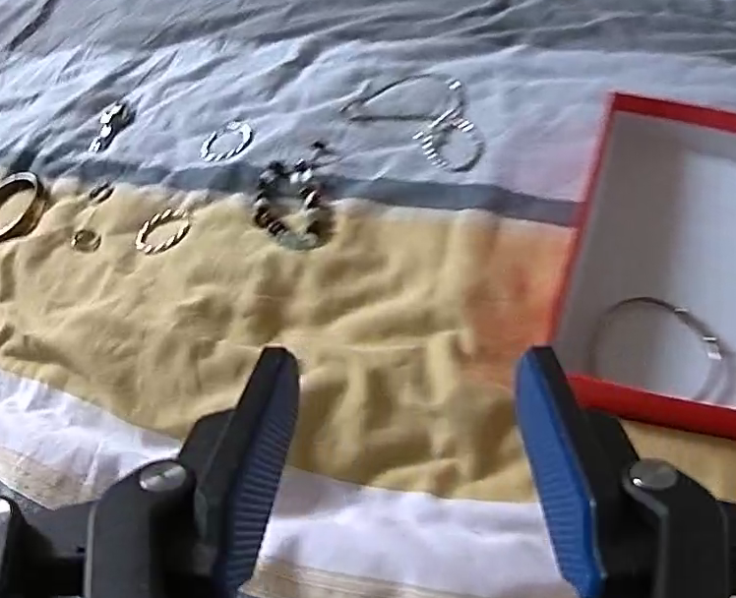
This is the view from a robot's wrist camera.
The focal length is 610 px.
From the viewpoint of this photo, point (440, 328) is 31.1 cm away.
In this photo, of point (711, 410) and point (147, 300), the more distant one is point (147, 300).
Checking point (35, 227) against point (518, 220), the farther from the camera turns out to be point (35, 227).
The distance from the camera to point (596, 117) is 39.9 cm.
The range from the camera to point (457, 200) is 36.7 cm.
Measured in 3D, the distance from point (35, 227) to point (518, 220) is 34.7 cm.
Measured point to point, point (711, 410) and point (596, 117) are 24.6 cm apart.
